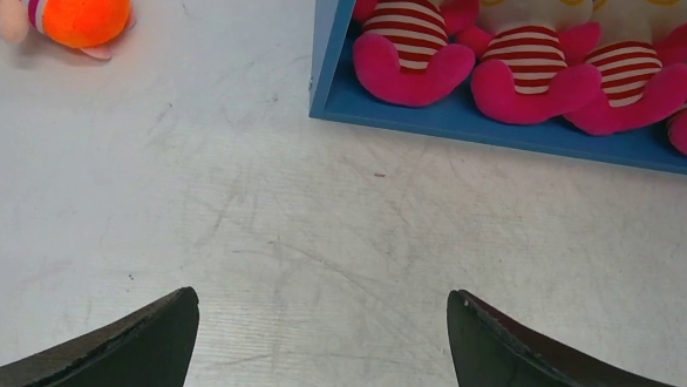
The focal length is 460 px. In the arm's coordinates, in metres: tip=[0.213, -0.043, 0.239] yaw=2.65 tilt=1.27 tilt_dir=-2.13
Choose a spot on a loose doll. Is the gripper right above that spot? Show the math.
Loose doll: at (68, 1)
Going straight down, the gripper lands at: (272, 371)
Error right in the picture ≈ -0.186 m
Error up in the picture ≈ 0.274 m
Picture right, in the arm's axes = (cos(yaw), sin(yaw)) = (cos(2.65), sin(2.65)) = (-0.882, 0.472)
Picture up, in the arm's axes = (-sin(yaw), cos(yaw)) = (-0.472, -0.882)
Move = error right × picture right + error up × picture up = -0.186 × (-0.882, 0.472) + 0.274 × (-0.472, -0.882) = (0.035, -0.329) m
New position = tip + move = (0.213, -0.043) + (0.035, -0.329) = (0.248, -0.372) m
Length of the move = √(0.035² + (-0.329)²) = 0.331 m
Lined up (within 0.02 m)? 0.331 ≥ 0.02, so no
